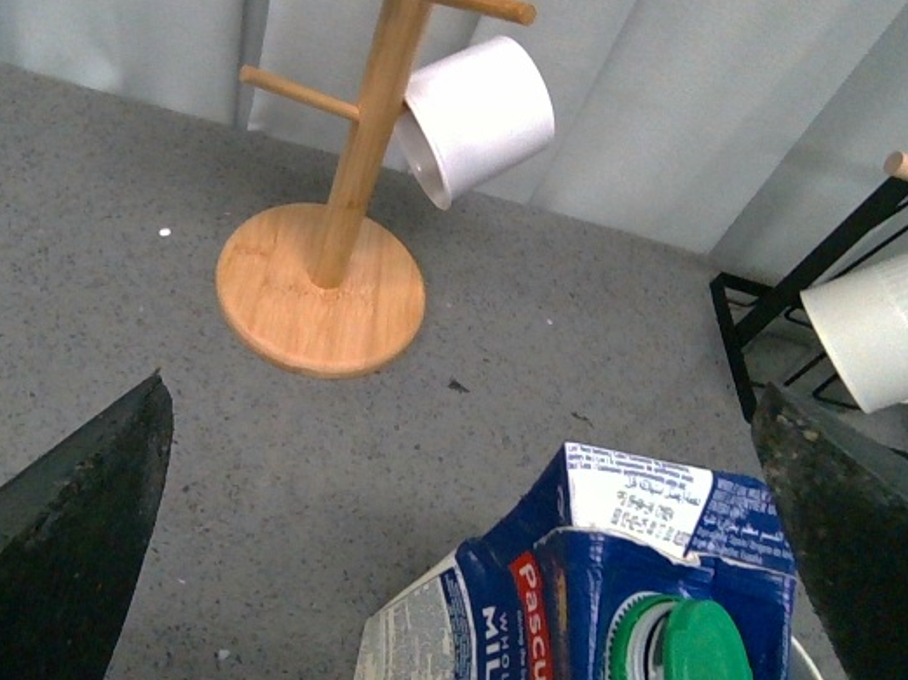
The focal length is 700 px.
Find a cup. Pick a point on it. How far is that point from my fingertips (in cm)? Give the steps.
Where the fingertips would meet: at (463, 406), depth ≈ 10.2 cm
Cup: at (476, 119), depth ≈ 33.2 cm
Ahead = object depth − fingertip depth = 33.2 − 10.2 = 23.0 cm
Right of the fingertips ≈ 2.9 cm
Down from the fingertips ≈ -9.5 cm
Distance = √(ahead² + right² + down²) = √(23.0² + 2.9² + (-9.5)²) = 25.1 cm
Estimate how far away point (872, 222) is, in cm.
40.6
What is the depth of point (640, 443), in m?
0.429
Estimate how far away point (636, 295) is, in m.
0.521
